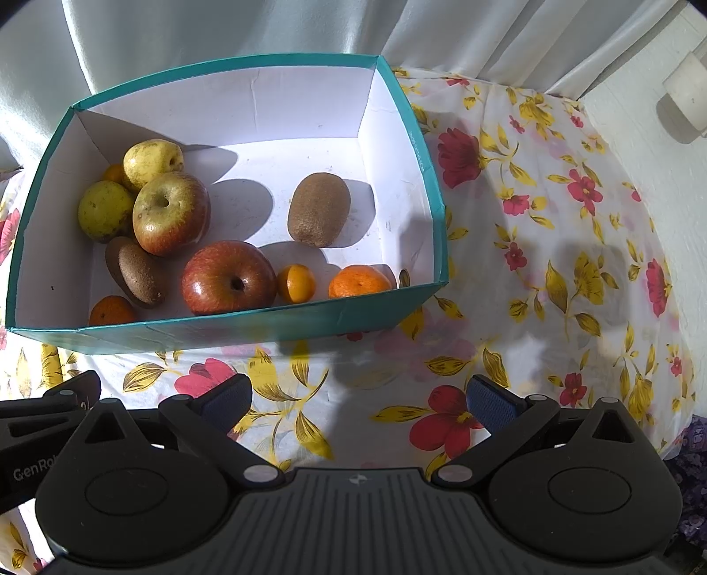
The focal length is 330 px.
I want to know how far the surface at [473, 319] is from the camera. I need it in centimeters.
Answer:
28.2 centimeters
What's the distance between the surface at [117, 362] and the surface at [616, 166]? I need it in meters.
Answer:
0.712 meters
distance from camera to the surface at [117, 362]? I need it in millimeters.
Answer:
226 millimeters
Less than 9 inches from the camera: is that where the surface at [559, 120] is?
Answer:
No
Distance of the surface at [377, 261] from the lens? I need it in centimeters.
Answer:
28.3 centimeters
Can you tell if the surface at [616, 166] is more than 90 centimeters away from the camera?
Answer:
No
